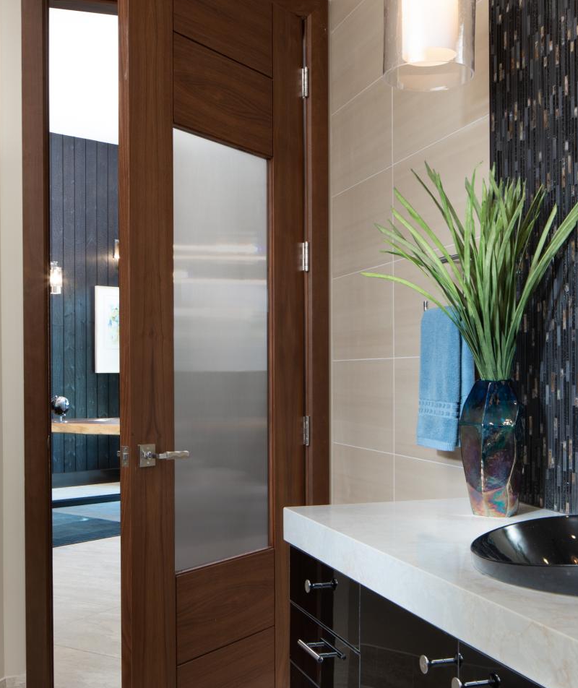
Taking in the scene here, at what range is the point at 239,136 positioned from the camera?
253 cm

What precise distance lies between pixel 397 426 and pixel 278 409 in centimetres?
46

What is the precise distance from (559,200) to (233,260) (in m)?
1.14

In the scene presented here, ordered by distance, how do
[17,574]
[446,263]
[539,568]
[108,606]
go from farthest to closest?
1. [108,606]
2. [17,574]
3. [446,263]
4. [539,568]

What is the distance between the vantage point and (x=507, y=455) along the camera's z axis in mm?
1629

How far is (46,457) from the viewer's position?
2.56 m

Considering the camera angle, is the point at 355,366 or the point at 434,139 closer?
the point at 434,139

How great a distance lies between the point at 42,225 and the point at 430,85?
4.40ft

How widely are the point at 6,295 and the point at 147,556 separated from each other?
3.20 feet

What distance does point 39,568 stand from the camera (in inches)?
99.7

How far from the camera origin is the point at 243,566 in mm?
2509

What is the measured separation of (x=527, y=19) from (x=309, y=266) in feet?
3.79

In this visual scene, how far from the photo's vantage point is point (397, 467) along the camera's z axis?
7.76 feet

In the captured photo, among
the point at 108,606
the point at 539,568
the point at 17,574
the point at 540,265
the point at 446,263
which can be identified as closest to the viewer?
the point at 539,568

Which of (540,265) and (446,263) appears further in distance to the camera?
(446,263)

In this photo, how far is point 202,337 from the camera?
2.43m

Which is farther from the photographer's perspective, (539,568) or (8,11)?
(8,11)

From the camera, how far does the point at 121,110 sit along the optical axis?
2.15 meters

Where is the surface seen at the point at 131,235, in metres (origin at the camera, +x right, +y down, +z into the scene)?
(-0.42, -0.29, 2.14)

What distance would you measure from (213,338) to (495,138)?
1.03 metres

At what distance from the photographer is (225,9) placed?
2.46 metres

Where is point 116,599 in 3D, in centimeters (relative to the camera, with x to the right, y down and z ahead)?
(-84, 125, 388)

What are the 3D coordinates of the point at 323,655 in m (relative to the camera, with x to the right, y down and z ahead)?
(0.07, 0.63, 1.61)
